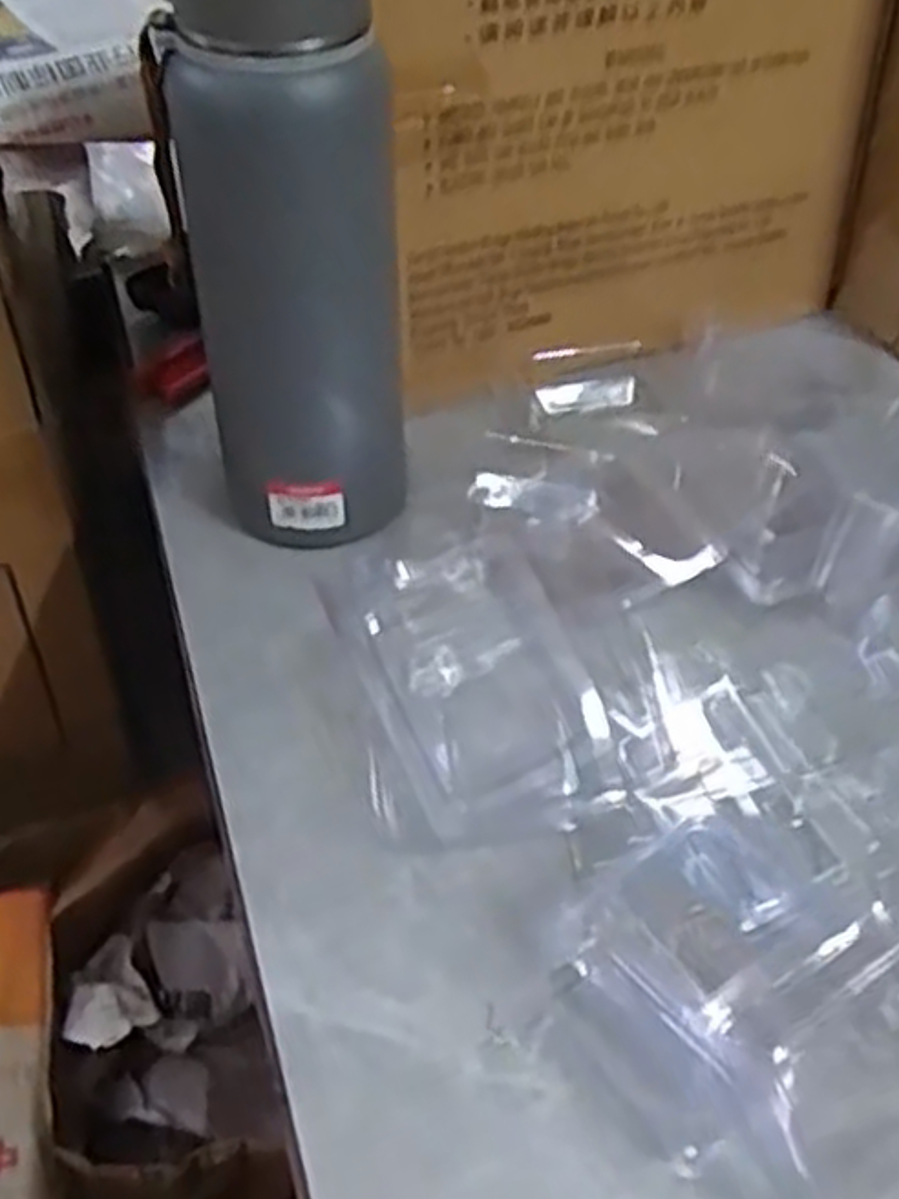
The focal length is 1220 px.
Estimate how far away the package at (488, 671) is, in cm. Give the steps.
Opposite edges: (418, 550), (539, 831)
True span ≈ 11.8 cm
Apparent span = √((539 − 418)² + (831 − 550)²) = 306 px
Distance from the camera = focal length × true span / apparent span = 1220 × 11.8 / 306 = 47.0 cm
